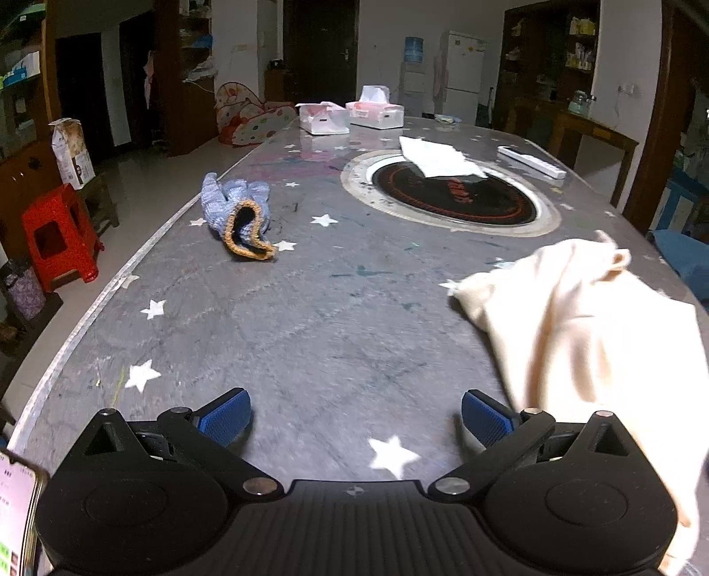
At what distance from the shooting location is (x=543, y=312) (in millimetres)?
180

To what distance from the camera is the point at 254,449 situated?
149 millimetres

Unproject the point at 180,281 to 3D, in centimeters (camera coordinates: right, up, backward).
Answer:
(-14.7, 2.6, -24.6)

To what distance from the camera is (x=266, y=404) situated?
0.554 ft

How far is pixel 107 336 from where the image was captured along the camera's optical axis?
0.197 meters

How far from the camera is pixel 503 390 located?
7.03 inches

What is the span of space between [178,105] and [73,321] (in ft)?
9.120

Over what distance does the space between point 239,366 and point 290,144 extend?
52.2 cm

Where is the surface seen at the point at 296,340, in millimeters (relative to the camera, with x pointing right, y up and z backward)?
(-38, -18, -204)

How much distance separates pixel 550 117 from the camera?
1.579 meters

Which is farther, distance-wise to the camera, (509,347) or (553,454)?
(509,347)

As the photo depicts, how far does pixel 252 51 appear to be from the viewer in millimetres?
2838

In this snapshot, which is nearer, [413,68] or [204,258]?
[204,258]

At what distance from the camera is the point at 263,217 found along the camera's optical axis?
296 millimetres

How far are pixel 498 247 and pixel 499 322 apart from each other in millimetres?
140

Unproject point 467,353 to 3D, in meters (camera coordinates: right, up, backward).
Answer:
(0.070, -0.026, -0.200)

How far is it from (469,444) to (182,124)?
151.98 inches

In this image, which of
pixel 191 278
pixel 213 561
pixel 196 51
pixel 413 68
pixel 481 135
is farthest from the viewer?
pixel 413 68

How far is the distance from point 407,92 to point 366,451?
15.947 feet

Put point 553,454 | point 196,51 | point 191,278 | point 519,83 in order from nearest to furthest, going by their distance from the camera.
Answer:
point 553,454, point 191,278, point 196,51, point 519,83

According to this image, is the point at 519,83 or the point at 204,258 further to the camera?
the point at 519,83

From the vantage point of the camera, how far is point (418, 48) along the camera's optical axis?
3388mm

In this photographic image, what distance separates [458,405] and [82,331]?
28.4cm
